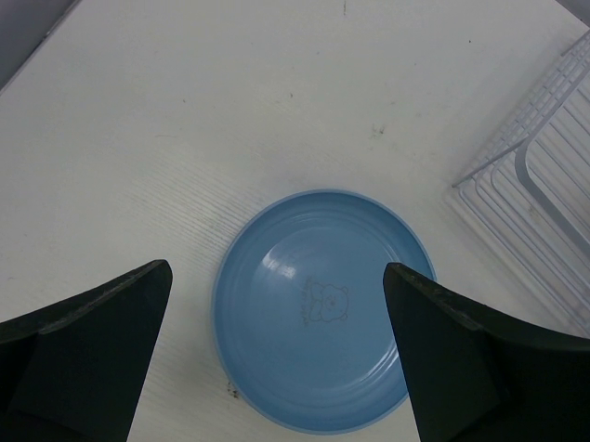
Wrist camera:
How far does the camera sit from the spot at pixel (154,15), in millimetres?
323 millimetres or so.
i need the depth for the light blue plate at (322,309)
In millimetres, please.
Roughly 315 millimetres from the viewpoint.
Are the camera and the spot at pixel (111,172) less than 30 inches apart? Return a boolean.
True
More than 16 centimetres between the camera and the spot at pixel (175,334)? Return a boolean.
True
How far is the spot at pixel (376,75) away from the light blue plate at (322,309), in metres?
Looks like 0.237 metres.
